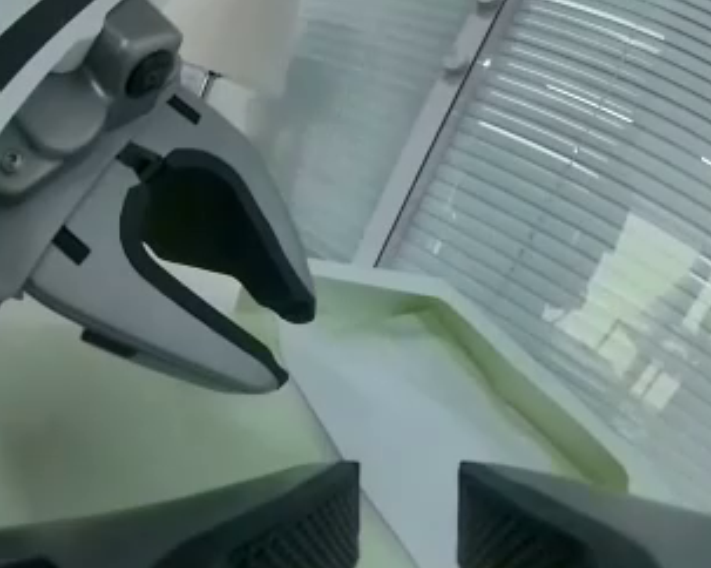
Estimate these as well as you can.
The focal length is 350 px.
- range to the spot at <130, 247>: 9.6cm
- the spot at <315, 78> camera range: 49.2cm
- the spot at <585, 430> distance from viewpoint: 23.9cm
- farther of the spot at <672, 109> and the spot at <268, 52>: The spot at <268, 52>
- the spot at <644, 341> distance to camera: 31.5cm
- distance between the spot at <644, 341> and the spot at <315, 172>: 48.0cm
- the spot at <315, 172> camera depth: 50.6cm
